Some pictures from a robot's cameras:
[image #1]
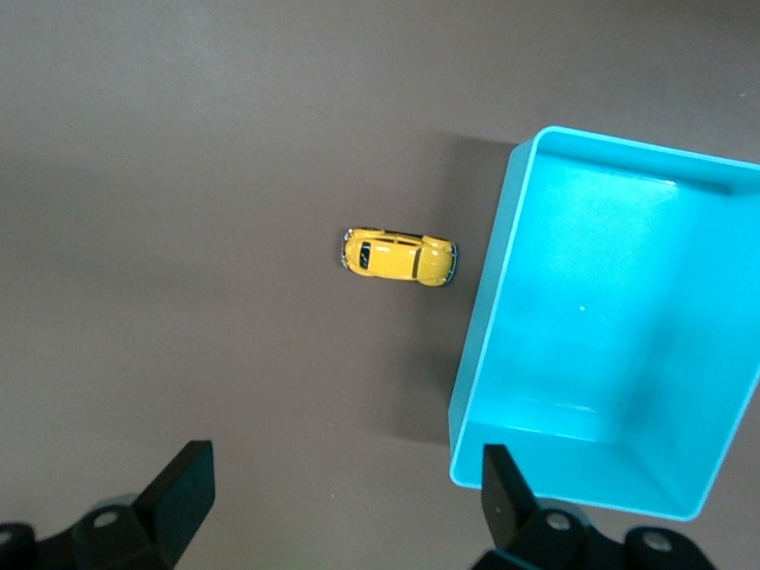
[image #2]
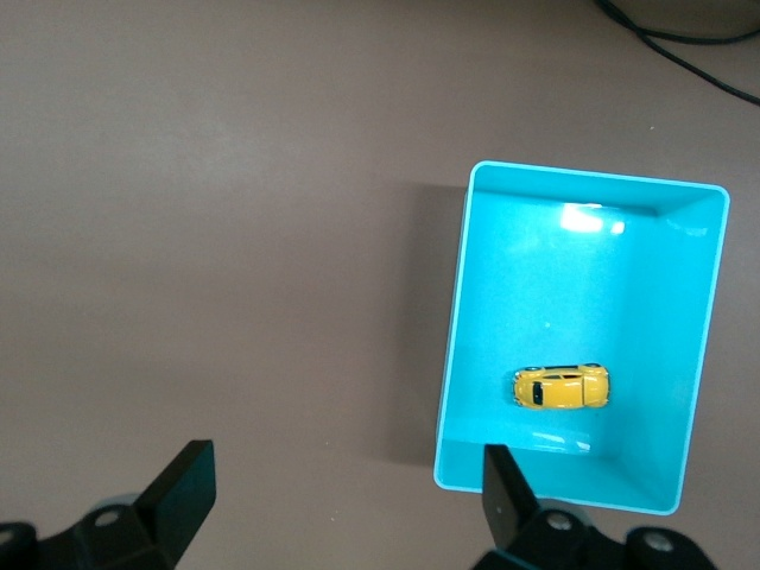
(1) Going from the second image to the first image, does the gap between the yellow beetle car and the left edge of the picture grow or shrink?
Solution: shrink
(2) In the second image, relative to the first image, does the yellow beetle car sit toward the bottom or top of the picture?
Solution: bottom
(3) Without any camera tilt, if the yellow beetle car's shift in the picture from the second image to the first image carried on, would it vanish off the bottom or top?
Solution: top
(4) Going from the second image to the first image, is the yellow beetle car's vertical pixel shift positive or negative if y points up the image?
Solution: positive
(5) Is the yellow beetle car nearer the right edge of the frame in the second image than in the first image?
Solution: yes
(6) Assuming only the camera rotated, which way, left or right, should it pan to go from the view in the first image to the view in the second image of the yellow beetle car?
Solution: left
